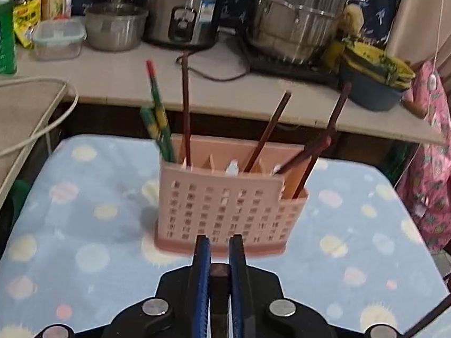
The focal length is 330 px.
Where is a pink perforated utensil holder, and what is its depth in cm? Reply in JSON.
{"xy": [213, 203], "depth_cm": 37.0}
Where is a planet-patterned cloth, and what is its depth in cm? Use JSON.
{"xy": [81, 256], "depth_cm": 38.4}
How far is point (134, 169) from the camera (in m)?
0.537
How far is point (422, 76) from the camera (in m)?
1.066
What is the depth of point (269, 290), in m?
0.092
